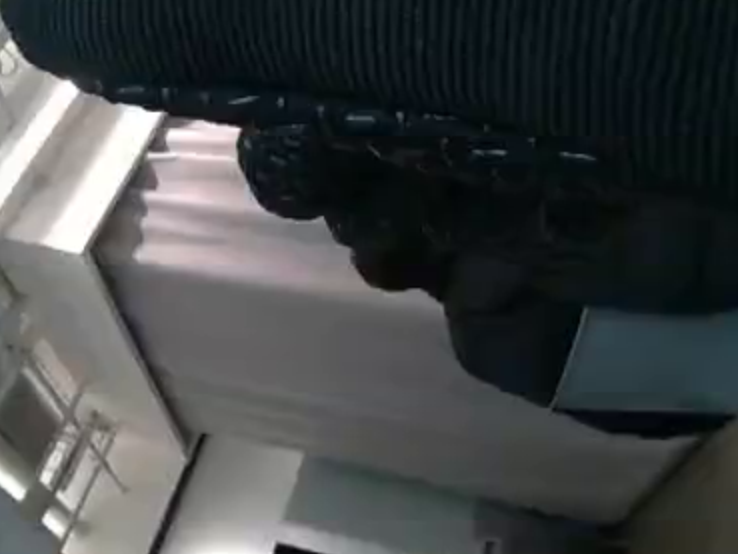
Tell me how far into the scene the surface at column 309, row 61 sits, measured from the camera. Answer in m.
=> 0.07 m
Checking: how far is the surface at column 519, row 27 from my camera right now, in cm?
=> 6 cm
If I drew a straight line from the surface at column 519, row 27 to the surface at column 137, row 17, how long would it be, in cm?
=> 3 cm
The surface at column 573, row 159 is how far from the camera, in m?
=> 0.06 m
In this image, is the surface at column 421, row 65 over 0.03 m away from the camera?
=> yes
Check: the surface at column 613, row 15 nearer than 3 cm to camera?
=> no
